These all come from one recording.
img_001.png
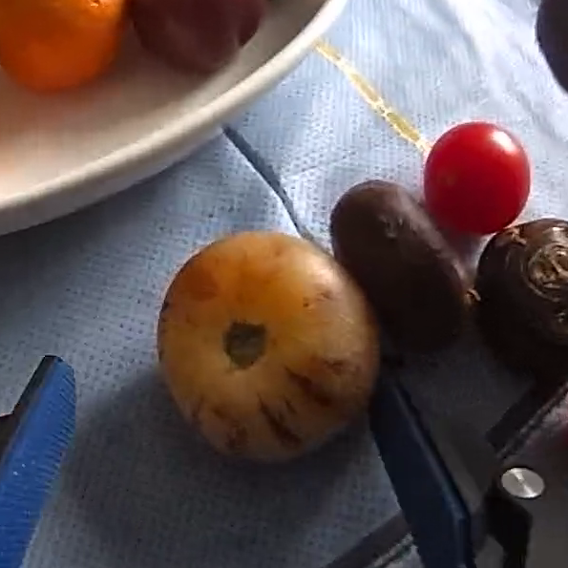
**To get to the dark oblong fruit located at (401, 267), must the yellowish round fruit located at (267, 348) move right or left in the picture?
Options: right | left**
right

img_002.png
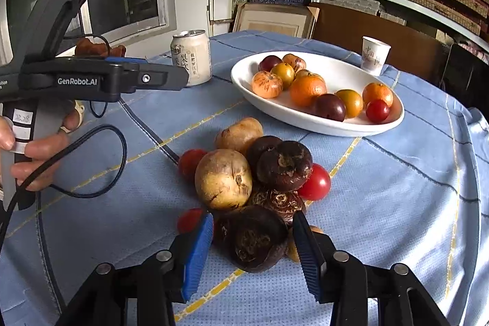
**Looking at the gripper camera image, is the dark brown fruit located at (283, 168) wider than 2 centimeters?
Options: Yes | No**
Yes

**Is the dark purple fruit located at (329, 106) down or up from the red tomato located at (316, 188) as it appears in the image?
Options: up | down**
up

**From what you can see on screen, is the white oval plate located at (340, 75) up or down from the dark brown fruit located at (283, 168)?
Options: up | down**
up

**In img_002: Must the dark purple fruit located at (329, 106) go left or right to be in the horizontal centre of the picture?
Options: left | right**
left

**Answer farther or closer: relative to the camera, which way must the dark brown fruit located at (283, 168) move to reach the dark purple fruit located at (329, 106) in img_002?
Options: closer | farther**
farther

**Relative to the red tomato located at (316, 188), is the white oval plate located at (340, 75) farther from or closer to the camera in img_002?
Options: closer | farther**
farther

